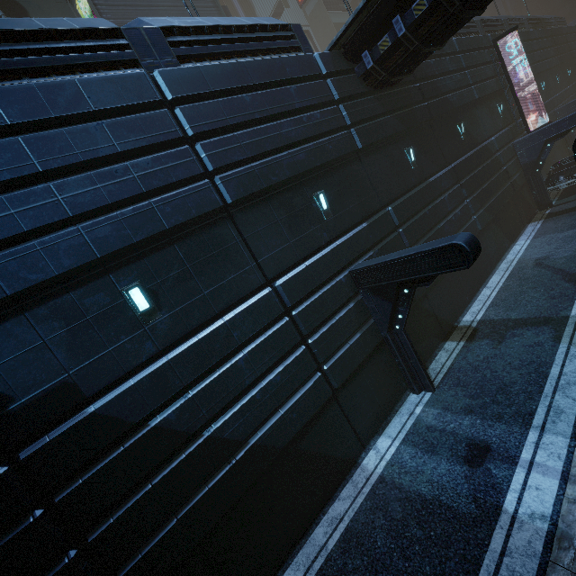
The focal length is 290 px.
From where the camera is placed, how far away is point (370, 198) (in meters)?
10.8

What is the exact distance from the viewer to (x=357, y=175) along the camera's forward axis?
10578 millimetres

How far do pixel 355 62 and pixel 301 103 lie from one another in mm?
3816

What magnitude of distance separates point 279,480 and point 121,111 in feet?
31.4

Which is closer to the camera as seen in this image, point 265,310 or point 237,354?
point 237,354

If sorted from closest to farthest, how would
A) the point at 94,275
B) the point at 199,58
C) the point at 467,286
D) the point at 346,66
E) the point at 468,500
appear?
the point at 94,275 → the point at 468,500 → the point at 199,58 → the point at 346,66 → the point at 467,286

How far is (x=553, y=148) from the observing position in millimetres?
23375

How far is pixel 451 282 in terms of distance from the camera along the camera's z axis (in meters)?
12.9

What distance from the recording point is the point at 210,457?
6324mm

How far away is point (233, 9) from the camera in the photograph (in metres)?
42.9

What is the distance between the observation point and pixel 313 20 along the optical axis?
3856 cm

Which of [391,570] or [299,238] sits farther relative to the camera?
[299,238]

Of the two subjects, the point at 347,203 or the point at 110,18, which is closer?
the point at 347,203

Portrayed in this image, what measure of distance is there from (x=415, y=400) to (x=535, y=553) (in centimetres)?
474

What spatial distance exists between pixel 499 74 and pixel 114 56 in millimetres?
23343

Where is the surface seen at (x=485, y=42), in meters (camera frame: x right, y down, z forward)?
(12.86, -15.97, 18.75)

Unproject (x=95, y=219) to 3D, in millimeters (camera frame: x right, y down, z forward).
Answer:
(-3922, -1405, 5879)

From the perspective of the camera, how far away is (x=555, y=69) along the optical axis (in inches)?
1115

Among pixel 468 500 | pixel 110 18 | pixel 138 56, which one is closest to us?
pixel 468 500

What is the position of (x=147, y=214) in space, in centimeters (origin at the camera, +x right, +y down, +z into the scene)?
(-311, -162, 637)

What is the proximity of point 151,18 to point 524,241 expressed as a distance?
19850mm

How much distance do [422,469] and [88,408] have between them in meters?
7.88

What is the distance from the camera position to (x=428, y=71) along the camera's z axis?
1414 cm
